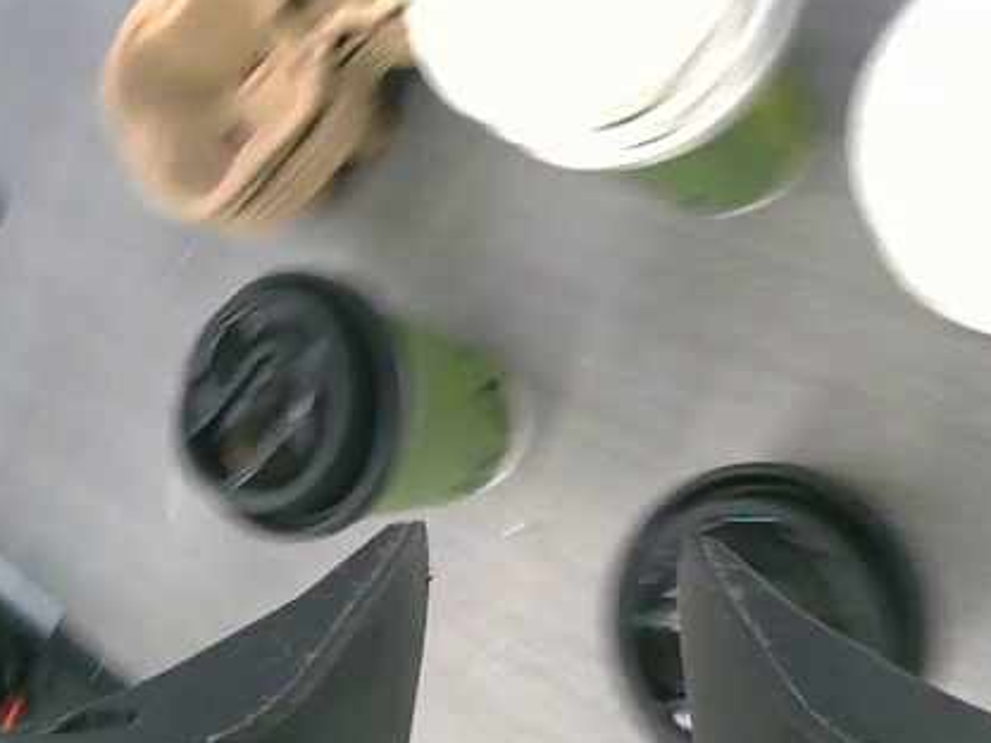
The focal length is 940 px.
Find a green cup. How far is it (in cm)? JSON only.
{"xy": [332, 413], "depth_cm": 28.3}
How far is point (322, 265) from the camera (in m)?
0.442
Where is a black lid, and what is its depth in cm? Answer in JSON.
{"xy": [284, 401], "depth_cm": 29.1}
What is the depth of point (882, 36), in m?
0.332
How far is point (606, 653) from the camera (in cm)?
36.8
